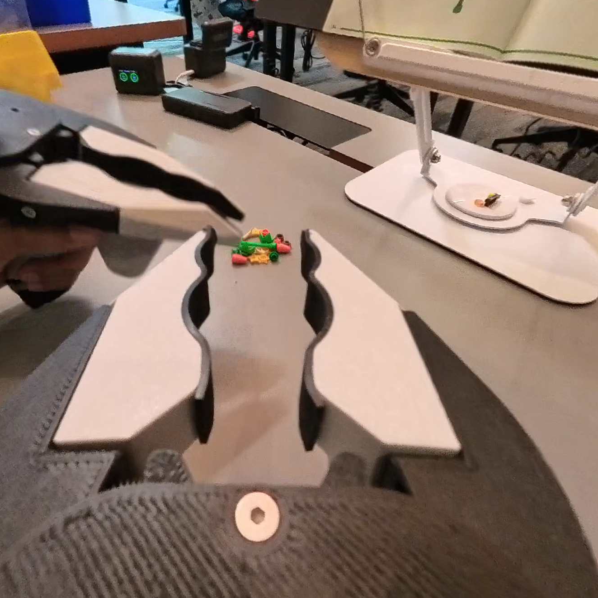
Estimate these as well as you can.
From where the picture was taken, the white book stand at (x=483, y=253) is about 32.4 cm away.
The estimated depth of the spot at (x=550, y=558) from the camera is 5.7 cm.
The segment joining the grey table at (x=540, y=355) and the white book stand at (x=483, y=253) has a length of 9.8 cm.
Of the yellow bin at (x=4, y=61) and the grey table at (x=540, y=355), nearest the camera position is the grey table.
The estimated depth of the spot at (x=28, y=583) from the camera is 4.4 cm.
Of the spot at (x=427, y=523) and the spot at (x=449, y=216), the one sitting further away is the spot at (x=449, y=216).
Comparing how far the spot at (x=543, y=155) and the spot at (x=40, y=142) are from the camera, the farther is the spot at (x=543, y=155).
